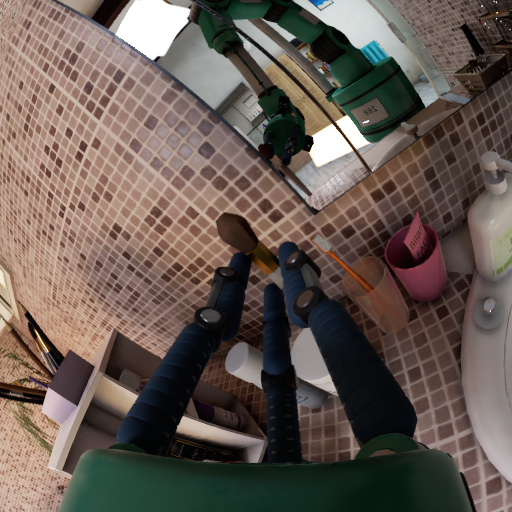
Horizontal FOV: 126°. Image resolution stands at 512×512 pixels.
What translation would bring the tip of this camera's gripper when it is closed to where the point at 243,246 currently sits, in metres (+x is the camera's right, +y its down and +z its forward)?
(-0.017, -0.020, -0.011)

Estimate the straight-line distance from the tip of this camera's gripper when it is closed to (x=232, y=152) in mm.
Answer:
190

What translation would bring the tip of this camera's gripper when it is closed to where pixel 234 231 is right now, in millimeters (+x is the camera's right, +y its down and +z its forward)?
(-22, -30, -17)

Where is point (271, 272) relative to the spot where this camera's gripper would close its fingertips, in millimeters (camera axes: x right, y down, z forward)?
(2, -3, -3)

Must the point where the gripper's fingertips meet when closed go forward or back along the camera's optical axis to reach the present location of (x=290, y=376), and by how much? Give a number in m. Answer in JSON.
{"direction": "back", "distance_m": 0.059}

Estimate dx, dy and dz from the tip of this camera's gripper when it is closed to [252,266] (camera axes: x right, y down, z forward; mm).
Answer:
(-14, 3, 223)

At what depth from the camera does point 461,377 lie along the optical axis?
0.558 feet

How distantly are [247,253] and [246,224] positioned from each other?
0.065ft

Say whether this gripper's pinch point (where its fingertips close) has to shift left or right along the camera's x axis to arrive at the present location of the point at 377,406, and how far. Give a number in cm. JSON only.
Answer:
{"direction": "right", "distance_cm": 1.8}

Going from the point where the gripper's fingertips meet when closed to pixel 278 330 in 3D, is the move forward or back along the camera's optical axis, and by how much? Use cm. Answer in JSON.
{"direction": "back", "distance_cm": 3.4}

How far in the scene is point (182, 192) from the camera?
320mm

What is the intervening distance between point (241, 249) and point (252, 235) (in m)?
0.012

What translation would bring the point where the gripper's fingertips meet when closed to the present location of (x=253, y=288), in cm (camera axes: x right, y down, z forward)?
(-1.3, 4.5, 25.3)

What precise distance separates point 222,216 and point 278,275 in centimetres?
5.6

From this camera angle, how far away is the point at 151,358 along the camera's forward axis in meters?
0.339

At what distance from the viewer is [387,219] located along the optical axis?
0.307m

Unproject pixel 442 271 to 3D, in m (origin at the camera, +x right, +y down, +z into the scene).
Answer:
(0.249, 0.021, 0.242)

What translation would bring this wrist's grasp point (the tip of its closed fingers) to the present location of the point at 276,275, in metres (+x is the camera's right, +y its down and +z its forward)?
(0.006, 0.000, -0.002)

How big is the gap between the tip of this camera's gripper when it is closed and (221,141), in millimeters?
199

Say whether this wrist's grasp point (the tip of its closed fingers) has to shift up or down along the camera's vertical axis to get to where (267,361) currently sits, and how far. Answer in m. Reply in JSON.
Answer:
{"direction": "down", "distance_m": 0.041}
